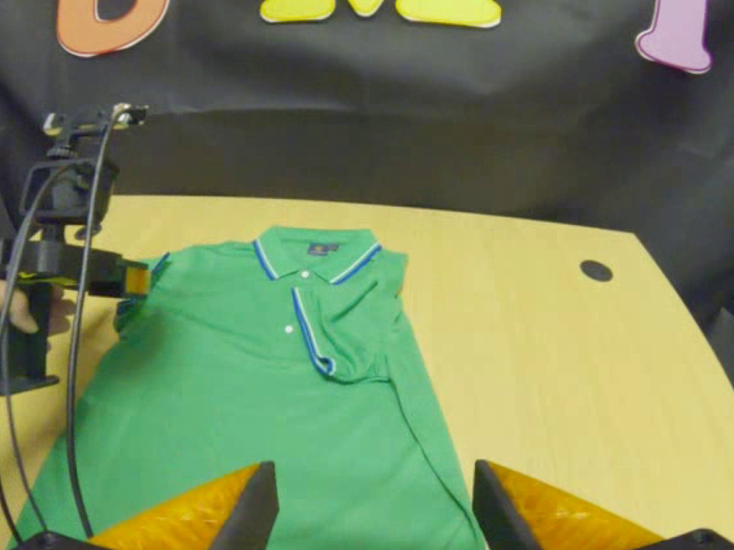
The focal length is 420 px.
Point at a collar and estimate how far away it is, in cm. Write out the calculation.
Position in the image: (344, 263)
Endpoints: (253, 252), (372, 258)
Apparent span = √((372 − 253)² + (258 − 252)²) = 119 px
Real span ≈ 16.8 cm
Distance = focal length × real span / apparent span = 420 × 16.8 / 119 = 59.3 cm
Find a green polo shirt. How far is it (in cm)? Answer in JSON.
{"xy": [262, 367], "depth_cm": 40.6}
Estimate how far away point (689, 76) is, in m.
0.418
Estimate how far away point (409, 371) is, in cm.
40.9
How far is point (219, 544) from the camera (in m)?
0.085
